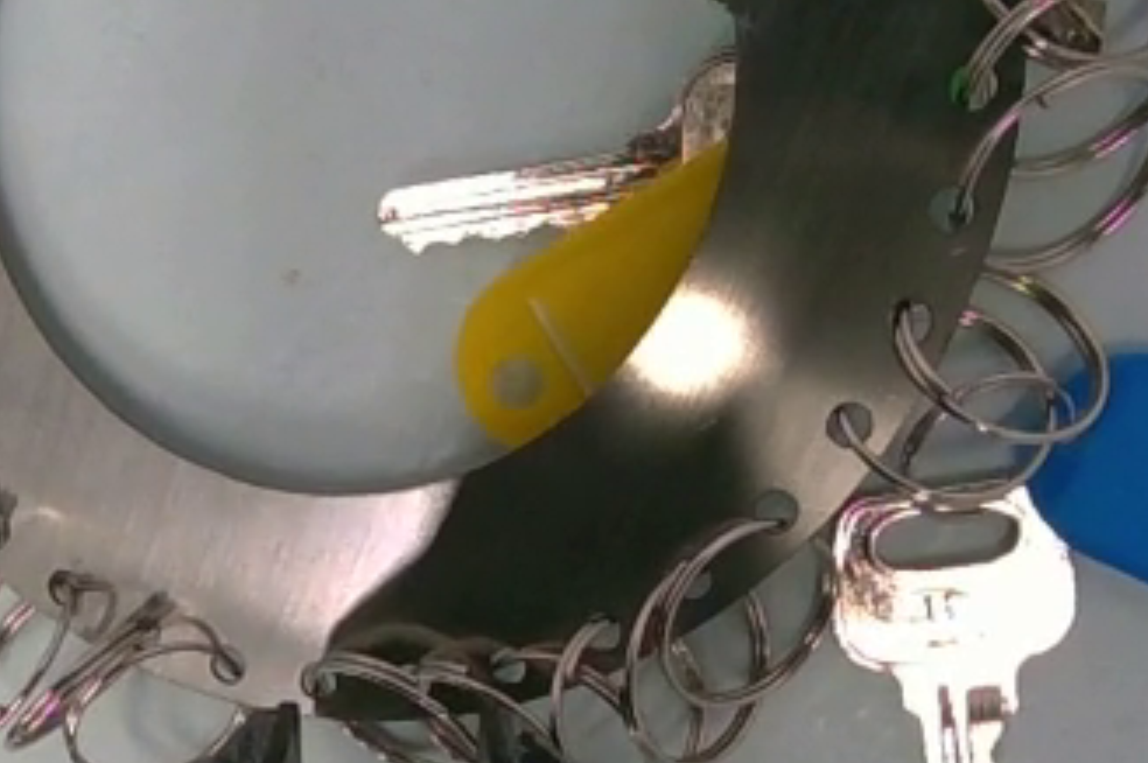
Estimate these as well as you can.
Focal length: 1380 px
**What's the real length of the yellow key, longest dimension (mm)?**
Probably 40 mm.

**How wide do my fingers need to spread to hold the yellow key (mm)?**
The yellow key: about 14 mm.

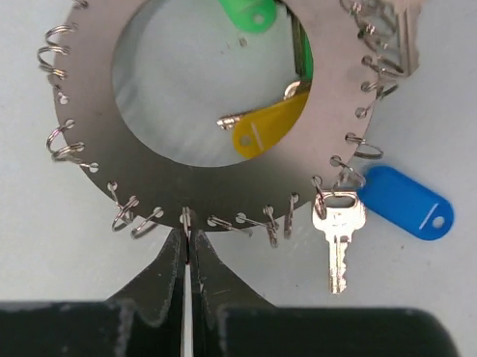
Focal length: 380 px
**What's the real length of the blue-tagged key at pixel column 396, row 197, longest dimension (mm)?**
Probably 46 mm.

**How wide do my fingers need to spread to hold the blue-tagged key at pixel column 396, row 197 (mm)?**
The blue-tagged key at pixel column 396, row 197: about 22 mm.

